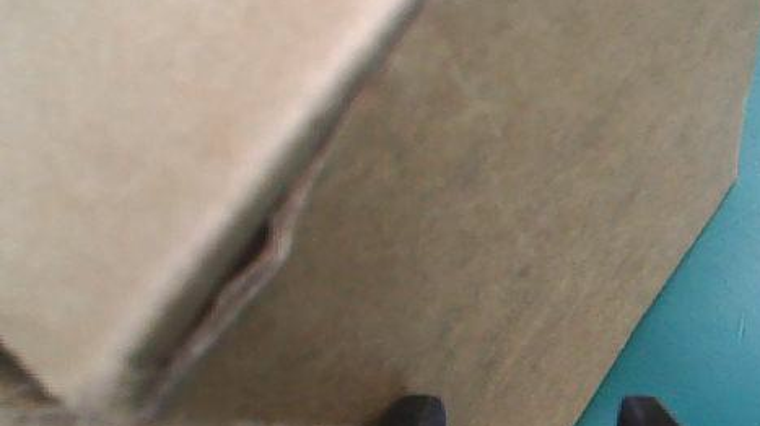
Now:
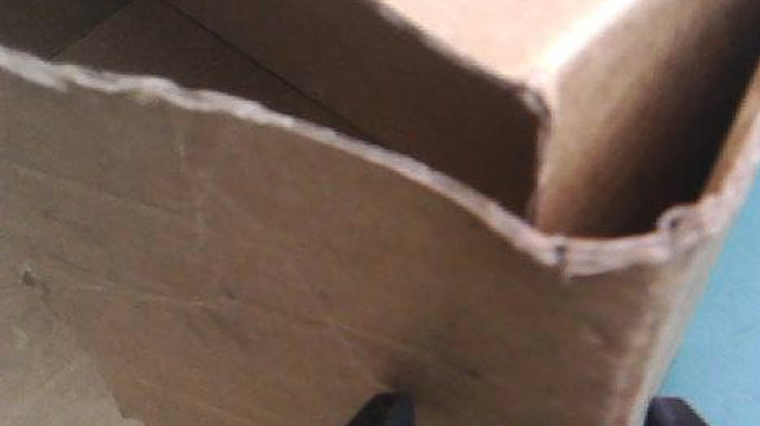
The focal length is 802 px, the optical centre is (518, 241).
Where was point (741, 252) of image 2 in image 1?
out of view
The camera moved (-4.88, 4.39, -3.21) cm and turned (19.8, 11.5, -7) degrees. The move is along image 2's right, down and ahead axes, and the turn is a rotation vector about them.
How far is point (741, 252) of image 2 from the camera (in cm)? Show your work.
Same point in image 1: out of view, so can't triangulate
Depth by eye ≈ 28.8 cm
